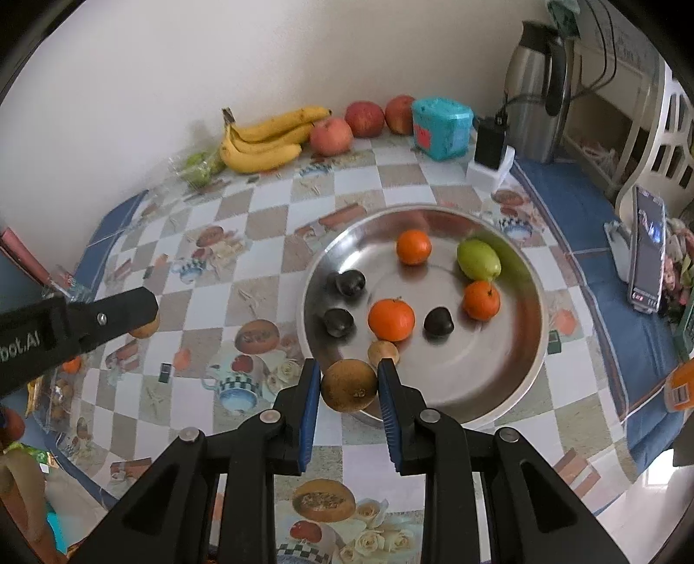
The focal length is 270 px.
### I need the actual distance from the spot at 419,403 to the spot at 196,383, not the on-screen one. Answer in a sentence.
A straight line from the spot at 419,403 to the spot at 196,383 would be 25.6 centimetres long.

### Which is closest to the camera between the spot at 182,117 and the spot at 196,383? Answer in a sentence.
The nearer to the camera, of the spot at 182,117 and the spot at 196,383, is the spot at 196,383.

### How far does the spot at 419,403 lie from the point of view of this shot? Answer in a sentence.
As far as I can tell, the spot at 419,403 is 9.0 centimetres from the camera.

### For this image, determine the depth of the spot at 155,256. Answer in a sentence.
The range from the camera to the spot at 155,256 is 37.7 centimetres.

